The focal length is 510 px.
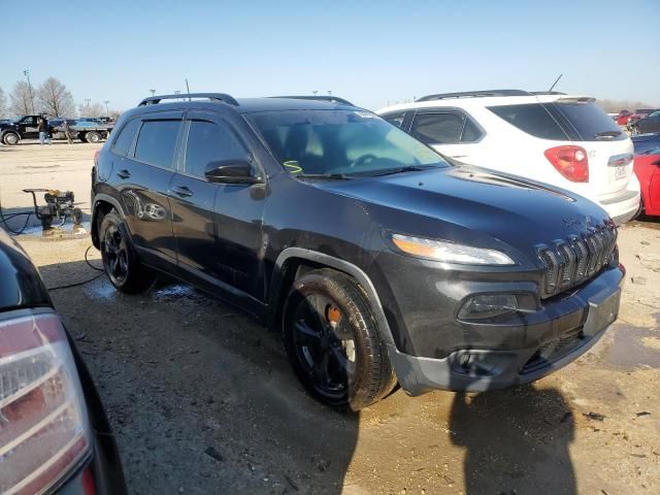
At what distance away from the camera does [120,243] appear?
15.9 feet

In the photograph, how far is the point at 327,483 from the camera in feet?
7.97

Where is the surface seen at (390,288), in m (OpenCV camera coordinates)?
(0.29, 0.20, 2.46)

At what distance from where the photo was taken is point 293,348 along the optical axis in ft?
10.2

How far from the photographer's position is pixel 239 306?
348 cm

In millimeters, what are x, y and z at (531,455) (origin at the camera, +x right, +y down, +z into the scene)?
(1033, 1065, 2600)

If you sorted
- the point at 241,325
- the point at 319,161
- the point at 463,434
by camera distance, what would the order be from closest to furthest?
1. the point at 463,434
2. the point at 319,161
3. the point at 241,325

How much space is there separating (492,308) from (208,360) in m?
2.14

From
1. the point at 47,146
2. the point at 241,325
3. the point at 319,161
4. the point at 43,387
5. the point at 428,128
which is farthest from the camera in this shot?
the point at 47,146

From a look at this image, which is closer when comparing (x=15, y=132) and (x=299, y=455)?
(x=299, y=455)

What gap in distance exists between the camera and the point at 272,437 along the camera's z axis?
2.76 metres

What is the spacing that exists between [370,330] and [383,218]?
22.9 inches

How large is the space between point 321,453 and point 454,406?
2.96 ft

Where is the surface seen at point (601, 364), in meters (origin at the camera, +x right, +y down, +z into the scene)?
(1.90, 0.82, 3.55)

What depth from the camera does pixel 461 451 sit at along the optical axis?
8.66 ft

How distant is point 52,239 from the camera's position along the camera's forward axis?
7.24 metres

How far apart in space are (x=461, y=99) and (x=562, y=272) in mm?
3983

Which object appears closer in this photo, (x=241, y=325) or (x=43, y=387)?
(x=43, y=387)

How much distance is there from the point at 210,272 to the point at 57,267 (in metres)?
3.24

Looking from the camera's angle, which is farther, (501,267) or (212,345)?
(212,345)

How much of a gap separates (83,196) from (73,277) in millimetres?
6584

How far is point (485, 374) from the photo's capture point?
92.9 inches

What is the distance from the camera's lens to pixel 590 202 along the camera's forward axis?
3.27 metres
